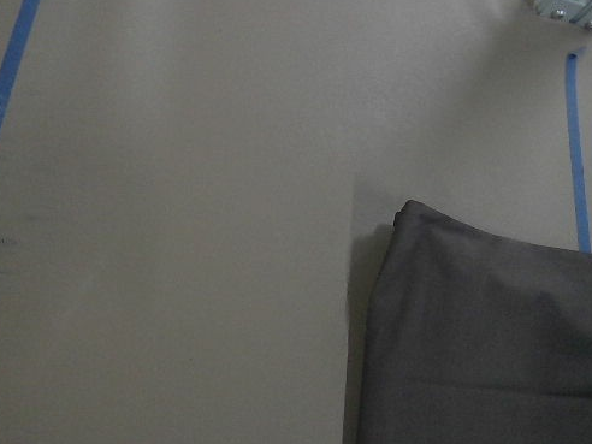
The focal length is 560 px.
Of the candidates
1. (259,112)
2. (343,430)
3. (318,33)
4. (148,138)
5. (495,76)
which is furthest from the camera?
(495,76)

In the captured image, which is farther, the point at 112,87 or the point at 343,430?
the point at 112,87

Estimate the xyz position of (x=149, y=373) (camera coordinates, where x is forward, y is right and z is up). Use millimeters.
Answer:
(300, -79, -82)

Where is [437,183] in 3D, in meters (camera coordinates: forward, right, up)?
(0.392, 0.098, 0.027)

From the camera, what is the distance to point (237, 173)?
352 mm

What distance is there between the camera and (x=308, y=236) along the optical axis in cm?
35.2

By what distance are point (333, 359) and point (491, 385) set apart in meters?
0.104

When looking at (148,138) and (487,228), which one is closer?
(148,138)

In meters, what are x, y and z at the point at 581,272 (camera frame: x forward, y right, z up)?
(0.403, 0.201, -0.036)

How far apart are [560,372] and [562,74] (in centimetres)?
23.7

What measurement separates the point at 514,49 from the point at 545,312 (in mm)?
208

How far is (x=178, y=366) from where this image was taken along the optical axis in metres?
0.305

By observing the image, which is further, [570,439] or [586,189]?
[586,189]

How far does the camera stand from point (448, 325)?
1.178ft

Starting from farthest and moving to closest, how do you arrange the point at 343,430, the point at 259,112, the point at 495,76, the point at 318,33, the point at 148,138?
the point at 495,76
the point at 318,33
the point at 259,112
the point at 148,138
the point at 343,430

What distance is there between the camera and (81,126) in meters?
0.333

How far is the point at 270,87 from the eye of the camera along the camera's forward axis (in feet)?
1.243

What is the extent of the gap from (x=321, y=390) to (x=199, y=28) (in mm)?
248

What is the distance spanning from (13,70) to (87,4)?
0.220 feet

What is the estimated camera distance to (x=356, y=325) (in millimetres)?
343

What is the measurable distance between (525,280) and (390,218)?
102 mm

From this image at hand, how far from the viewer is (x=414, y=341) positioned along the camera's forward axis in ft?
1.144

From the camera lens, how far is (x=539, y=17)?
469mm
